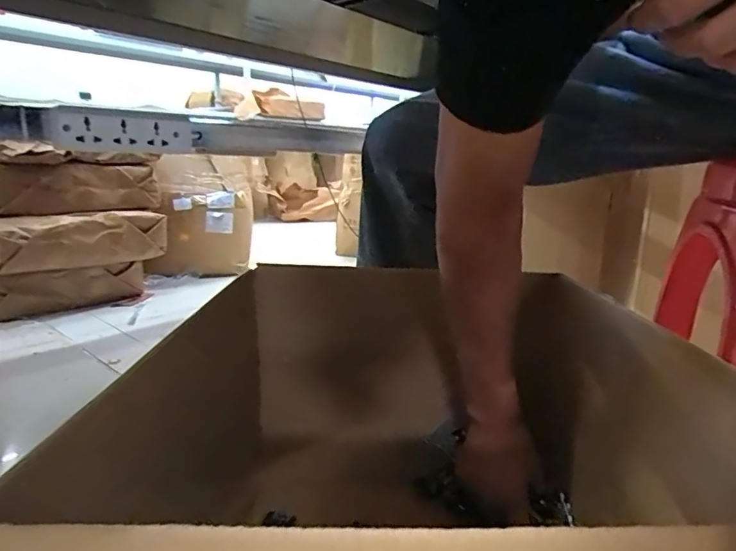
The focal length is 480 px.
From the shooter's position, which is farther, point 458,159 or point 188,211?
point 188,211

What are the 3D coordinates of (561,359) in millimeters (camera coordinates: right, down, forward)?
(229, 99, 570)

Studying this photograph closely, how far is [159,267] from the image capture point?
170.9 cm

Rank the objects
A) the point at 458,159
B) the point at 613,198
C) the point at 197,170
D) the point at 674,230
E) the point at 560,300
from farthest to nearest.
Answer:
1. the point at 197,170
2. the point at 613,198
3. the point at 674,230
4. the point at 560,300
5. the point at 458,159

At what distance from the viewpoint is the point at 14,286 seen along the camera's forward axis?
139.4cm

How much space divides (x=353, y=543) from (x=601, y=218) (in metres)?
1.095

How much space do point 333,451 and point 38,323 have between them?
117.2 cm

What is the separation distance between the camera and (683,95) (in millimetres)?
407

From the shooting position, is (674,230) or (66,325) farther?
(66,325)

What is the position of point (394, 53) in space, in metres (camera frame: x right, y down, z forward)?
(0.085, -0.708, 1.541)

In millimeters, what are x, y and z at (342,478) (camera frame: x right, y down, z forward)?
(-34, 270, 642)

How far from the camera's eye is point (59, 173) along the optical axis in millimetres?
1404

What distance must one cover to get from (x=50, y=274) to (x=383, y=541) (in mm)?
1593

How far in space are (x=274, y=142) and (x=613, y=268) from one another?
32.51 inches

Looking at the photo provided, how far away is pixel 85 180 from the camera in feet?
5.018

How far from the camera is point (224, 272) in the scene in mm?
1977

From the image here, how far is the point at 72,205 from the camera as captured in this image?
1505 mm

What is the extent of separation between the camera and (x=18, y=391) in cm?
94.2

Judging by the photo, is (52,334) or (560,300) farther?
(52,334)

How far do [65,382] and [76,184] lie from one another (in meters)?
0.732

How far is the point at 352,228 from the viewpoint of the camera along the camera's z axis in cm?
218.5

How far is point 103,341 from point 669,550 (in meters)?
1.355

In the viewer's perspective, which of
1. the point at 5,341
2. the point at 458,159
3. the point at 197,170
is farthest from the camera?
the point at 197,170
